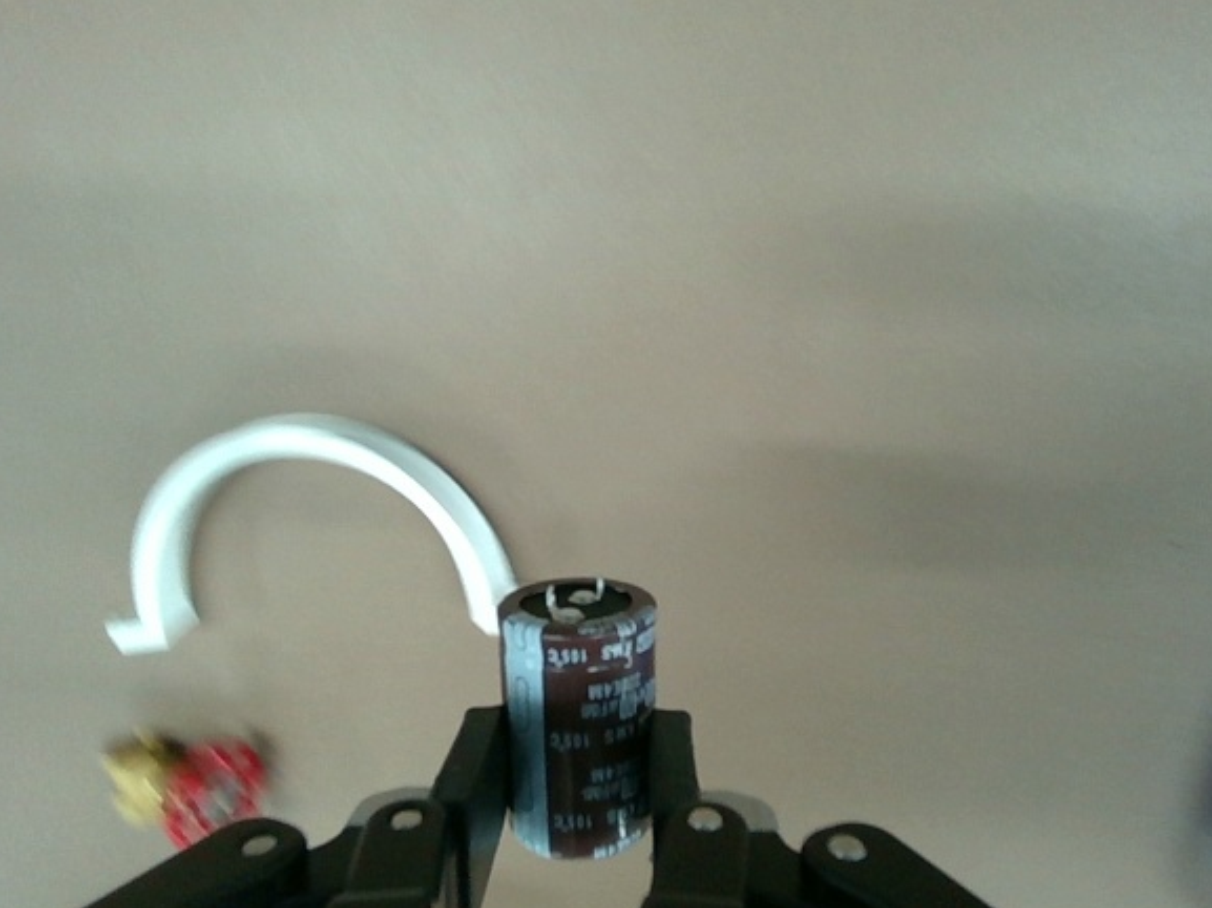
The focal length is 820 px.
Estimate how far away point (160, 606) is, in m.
0.358
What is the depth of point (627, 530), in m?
0.343
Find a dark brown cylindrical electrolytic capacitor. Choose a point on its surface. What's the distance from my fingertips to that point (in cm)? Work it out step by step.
Where the fingertips would meet: pixel (575, 783), depth: about 16.4 cm
Dark brown cylindrical electrolytic capacitor: pixel (580, 682), depth: about 14.0 cm
Forward = object depth - fingertip depth = 14.0 - 16.4 = -2.4 cm
Right of the fingertips: about 0.3 cm
Down from the fingertips: about -2.7 cm
Total distance = sqrt(forward^2 + right^2 + down^2) = sqrt((-2.4)^2 + 0.3^2 + (-2.7)^2) = 3.6 cm
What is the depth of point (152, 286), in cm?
33.4
